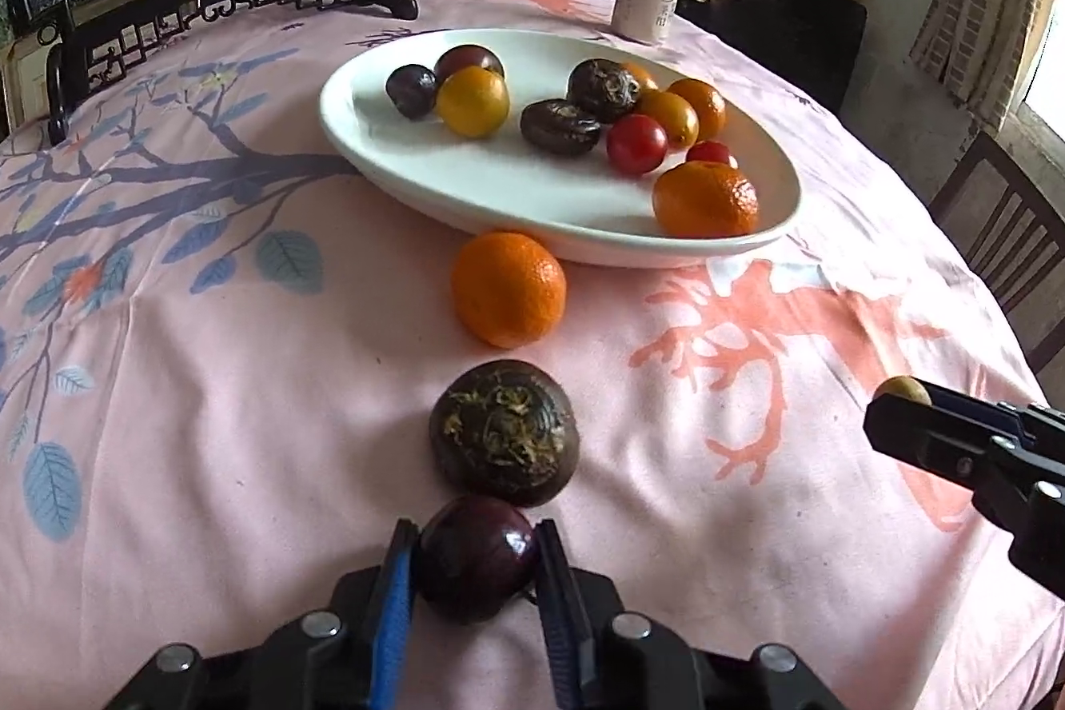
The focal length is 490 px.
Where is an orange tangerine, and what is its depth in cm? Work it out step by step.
Location: (508, 289)
Opposite edges: (451, 290), (567, 290)
Apparent size = 567 − 451 = 116 px
Real size ≈ 3.7 cm
Depth = focal length × real size / apparent size = 490 × 3.7 / 116 = 15.6 cm
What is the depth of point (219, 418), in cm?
14.3
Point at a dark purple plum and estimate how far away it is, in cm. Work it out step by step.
Location: (478, 567)
Opposite edges: (433, 516), (514, 597)
Apparent size = √((514 − 433)² + (597 − 516)²) = 115 px
Real size ≈ 2.7 cm
Depth = focal length × real size / apparent size = 490 × 2.7 / 115 = 11.5 cm
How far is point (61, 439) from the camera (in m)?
0.133
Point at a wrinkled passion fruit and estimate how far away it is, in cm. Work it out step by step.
Location: (503, 443)
Opposite edges: (433, 408), (579, 452)
Apparent size = √((579 − 433)² + (452 − 408)²) = 152 px
Real size ≈ 4.1 cm
Depth = focal length × real size / apparent size = 490 × 4.1 / 152 = 13.2 cm
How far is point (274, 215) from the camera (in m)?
0.197
